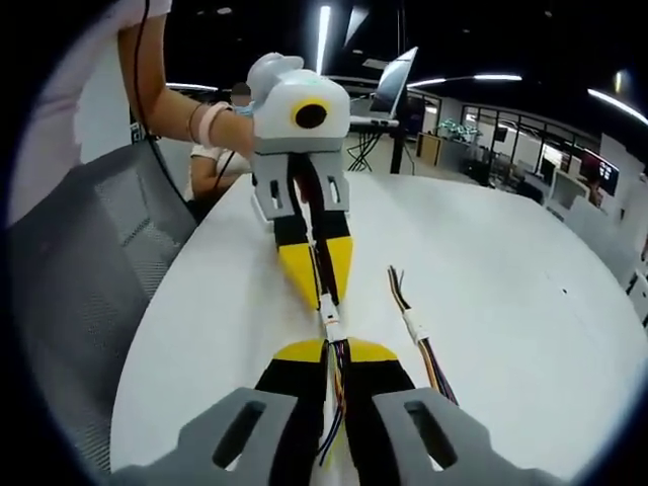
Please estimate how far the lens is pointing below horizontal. 35 deg
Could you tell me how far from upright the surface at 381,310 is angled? 90 deg
